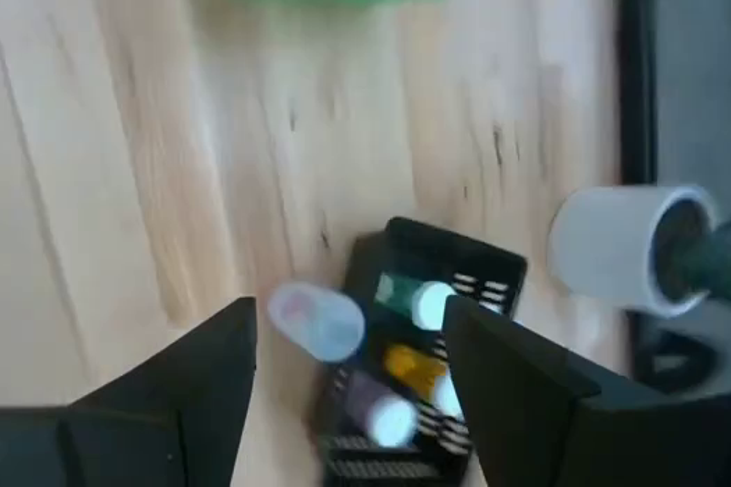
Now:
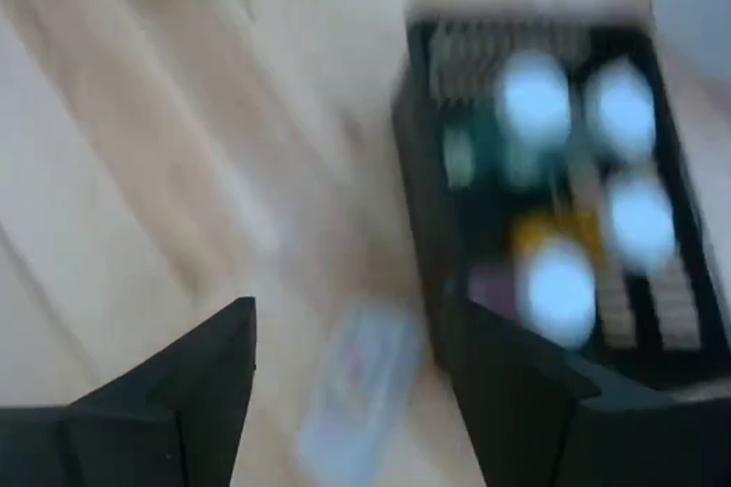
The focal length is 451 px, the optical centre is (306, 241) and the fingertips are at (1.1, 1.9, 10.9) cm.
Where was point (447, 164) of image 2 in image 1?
[379, 285]
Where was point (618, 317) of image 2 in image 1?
[430, 432]
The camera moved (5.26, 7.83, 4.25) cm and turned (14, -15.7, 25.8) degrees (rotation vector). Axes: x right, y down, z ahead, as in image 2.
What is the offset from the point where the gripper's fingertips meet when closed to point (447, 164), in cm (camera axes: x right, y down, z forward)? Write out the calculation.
In image 1: (379, 285)
Lens distortion: small
Without the rotation = (379, 285) rotated by (-14, 15.7, -25.8) degrees = (560, 335)
Parallax in y = 335 - 164 = 171 px
Pixels from centre = 335 - 241 = 94 px
Depth = (focal length * move down - pixels from centre * move ahead) / parallax = (451 * 7.83 - 94 * 4.25) / 171 = (3531.33 - 399.5) / 171 = 3131.83 / 171 = 18.3 cm
Right of the camera = (x - centre x) * depth / focal length = (447 - 306) * 18.3 / 451 = 5.7 cm
Down from the camera = (y - centre y) * depth / focal length = (164 - 241) * 18.3 / 451 = -3.1 cm
Offset = (right, down, depth) - fingertips = (5.7, -3.1, 18.3) - (1.1, 1.9, 10.9) = (4.6, -5.0, 7.4) cm
Between the fingers? no
